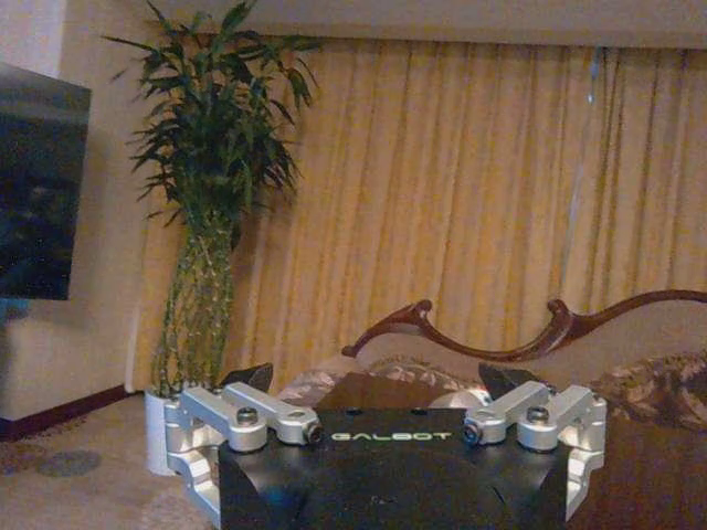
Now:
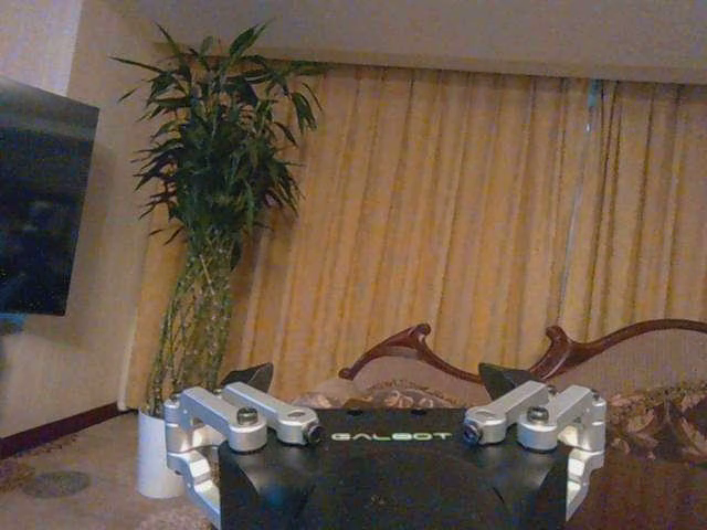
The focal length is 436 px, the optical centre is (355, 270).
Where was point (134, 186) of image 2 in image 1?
[130, 168]
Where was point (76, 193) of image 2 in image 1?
[73, 177]
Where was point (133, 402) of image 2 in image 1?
[139, 384]
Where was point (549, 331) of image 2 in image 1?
[551, 305]
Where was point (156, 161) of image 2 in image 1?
[151, 143]
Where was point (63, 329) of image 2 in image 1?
[67, 314]
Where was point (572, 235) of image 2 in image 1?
[574, 208]
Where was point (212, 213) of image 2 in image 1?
[210, 194]
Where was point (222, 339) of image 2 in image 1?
[225, 320]
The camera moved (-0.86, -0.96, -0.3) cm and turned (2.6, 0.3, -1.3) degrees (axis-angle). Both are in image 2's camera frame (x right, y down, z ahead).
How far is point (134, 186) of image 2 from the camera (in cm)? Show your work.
In image 1: (130, 168)
Lens distortion: small
Corrected for the turn = (130, 168) rotated by (-2.6, -0.3, 1.3) degrees = (131, 183)
Parallax in x = 131 − 134 = -3 px, too small to triangulate
Estimated depth ≈ 249.0 cm
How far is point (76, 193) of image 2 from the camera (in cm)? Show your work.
In image 1: (73, 177)
Lens distortion: small
Corrected for the turn = (73, 177) rotated by (-2.6, -0.3, 1.3) degrees = (74, 191)
Parallax in x = 74 − 76 = -2 px, too small to triangulate
Estimated depth ≈ 189.1 cm
